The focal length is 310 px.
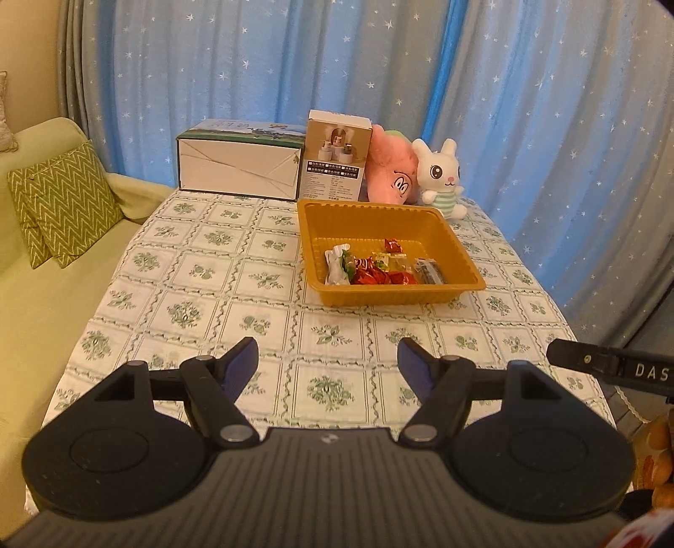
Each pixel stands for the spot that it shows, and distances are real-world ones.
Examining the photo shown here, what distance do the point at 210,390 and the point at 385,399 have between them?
0.311 metres

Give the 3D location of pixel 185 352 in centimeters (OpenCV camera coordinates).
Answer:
(-17.6, 10.5, 34.9)

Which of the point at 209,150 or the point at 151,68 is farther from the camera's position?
the point at 151,68

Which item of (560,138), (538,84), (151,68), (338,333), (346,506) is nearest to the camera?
(346,506)

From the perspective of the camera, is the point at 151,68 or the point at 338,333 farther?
the point at 151,68

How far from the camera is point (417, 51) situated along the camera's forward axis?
0.644 m

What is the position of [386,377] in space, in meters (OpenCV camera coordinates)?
(0.072, 0.137, 0.369)

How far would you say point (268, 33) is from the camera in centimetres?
73.6

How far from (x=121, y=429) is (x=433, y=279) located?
492 millimetres

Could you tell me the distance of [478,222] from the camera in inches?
29.39

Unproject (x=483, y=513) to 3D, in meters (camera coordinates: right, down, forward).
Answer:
(0.026, 0.041, 0.035)

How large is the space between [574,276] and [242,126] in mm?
1291

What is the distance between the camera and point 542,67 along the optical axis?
2.014 feet

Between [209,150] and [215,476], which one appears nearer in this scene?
[215,476]

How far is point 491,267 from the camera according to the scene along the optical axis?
23.31 inches

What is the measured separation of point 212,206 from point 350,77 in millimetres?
551

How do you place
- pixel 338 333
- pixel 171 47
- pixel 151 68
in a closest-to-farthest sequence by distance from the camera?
pixel 338 333
pixel 171 47
pixel 151 68

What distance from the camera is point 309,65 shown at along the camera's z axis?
80.6 centimetres

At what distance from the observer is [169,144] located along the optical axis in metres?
1.057

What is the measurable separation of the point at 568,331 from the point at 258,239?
2.022 ft

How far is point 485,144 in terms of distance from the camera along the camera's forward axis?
0.779m

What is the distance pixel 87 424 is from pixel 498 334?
1.722 ft

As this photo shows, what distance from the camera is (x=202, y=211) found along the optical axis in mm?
588
